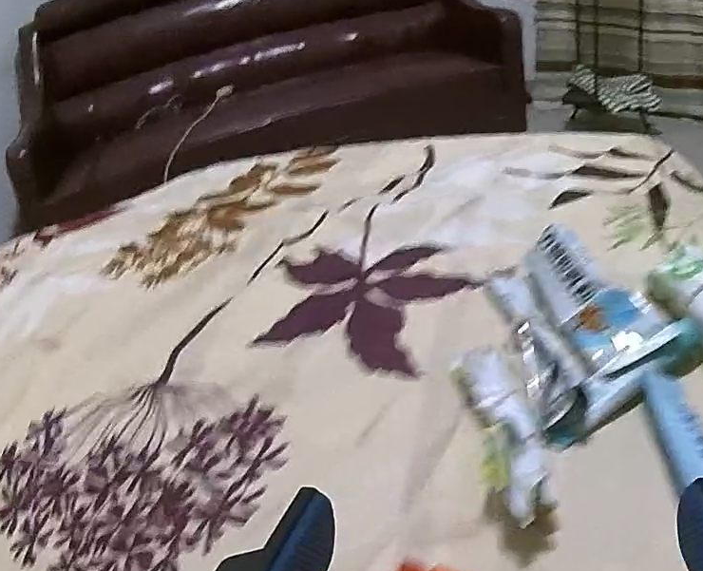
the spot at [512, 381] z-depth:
232 millimeters
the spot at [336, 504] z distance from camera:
211 millimeters
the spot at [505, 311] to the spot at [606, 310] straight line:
53 millimeters
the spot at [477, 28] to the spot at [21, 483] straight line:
2288 millimeters
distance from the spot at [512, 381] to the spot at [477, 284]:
90 millimeters
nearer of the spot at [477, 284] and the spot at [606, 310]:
The spot at [606, 310]
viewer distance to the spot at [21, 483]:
255 millimeters
